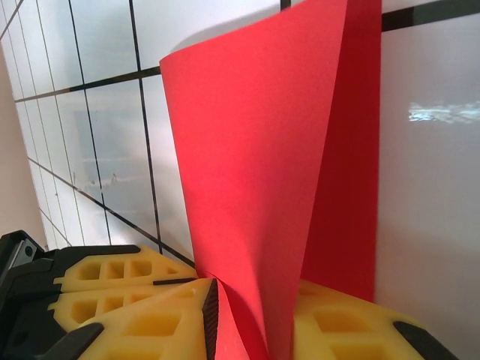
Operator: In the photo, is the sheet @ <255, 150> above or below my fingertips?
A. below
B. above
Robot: B
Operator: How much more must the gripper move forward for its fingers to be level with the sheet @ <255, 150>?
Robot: 14 mm
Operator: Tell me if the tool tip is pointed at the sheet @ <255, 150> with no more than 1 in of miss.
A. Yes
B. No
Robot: B
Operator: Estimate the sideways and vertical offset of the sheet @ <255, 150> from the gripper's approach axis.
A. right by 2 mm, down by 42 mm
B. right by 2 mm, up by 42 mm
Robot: B
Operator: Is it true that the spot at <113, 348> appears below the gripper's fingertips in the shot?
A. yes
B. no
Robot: A
